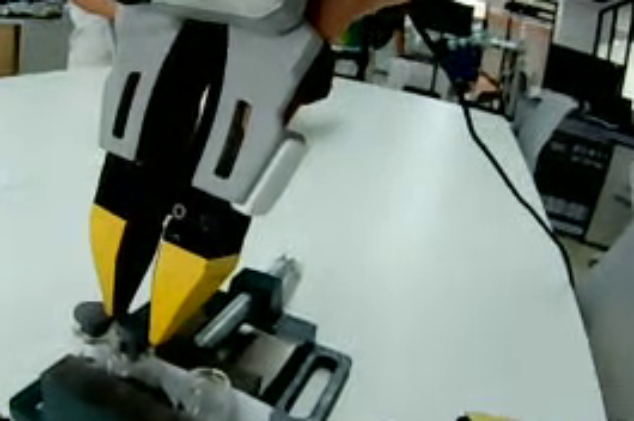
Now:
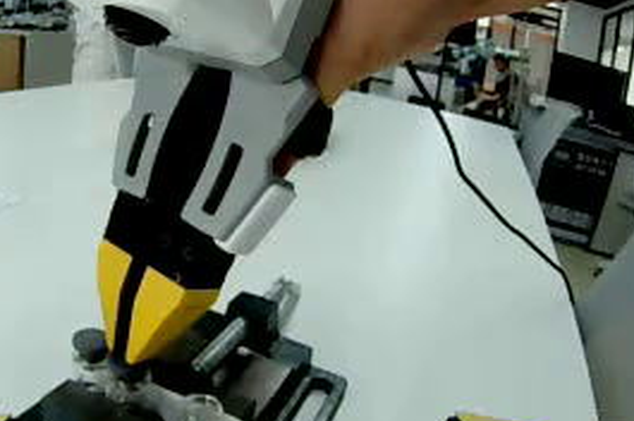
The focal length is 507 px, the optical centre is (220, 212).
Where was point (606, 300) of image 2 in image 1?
[605, 287]
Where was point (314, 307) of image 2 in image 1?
[317, 286]
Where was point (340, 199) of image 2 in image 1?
[342, 181]
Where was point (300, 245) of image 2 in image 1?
[304, 223]
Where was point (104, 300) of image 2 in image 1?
[100, 270]
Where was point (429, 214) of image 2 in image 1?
[428, 198]
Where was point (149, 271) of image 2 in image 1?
[163, 243]
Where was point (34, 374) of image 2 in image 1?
[32, 353]
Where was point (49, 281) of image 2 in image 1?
[46, 260]
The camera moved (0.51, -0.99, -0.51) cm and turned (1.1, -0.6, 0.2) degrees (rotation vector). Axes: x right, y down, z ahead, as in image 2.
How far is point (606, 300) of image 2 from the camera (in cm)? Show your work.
Match in image 1: (605, 287)
Lens distortion: too large to triangulate
Depth by eye: about 37.1 cm
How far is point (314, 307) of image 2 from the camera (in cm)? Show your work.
Match in image 1: (317, 286)
Lens distortion: small
Without the rotation = (317, 286) rotated by (-1.1, 0.6, -0.2) degrees = (323, 296)
Disparity in y = 296 - 307 = -11 px
Pixels from centre = 296 - 212 = 84 px
Depth = (focal length * move down - pixels from centre * move ahead) / disparity = (507 * (-0.99) - 84 * (-0.51)) / (-11) = (-501.93 - (-42.84)) / (-11) = -459.09 / (-11) = 41.7 cm
